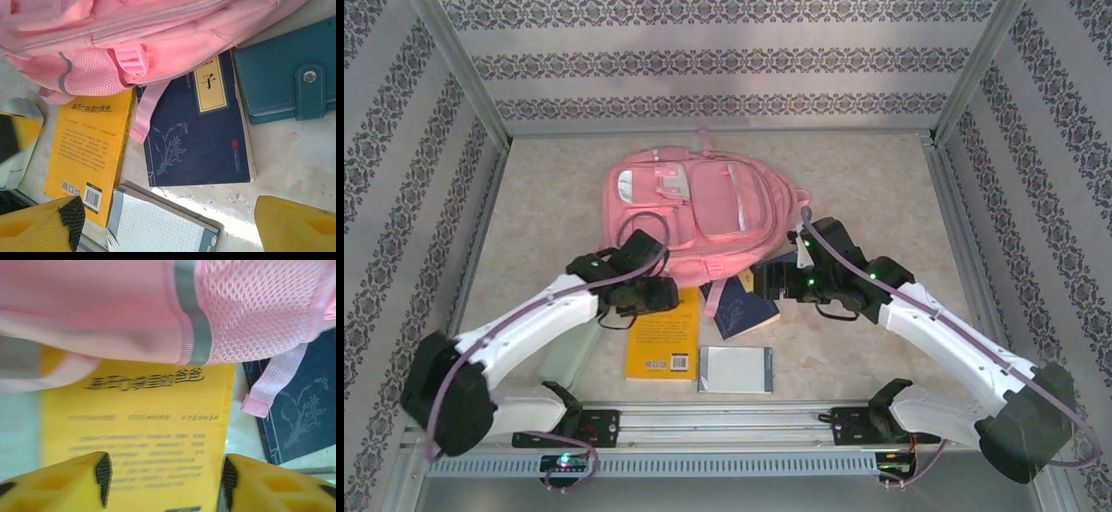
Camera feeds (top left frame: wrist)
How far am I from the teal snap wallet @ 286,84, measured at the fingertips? about 0.16 metres
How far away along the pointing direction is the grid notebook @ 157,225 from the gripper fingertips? about 0.11 metres
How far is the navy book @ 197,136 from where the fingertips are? about 0.14 metres
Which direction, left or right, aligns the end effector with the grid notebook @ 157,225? left
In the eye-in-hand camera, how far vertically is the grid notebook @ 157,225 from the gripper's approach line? 0.15 metres down
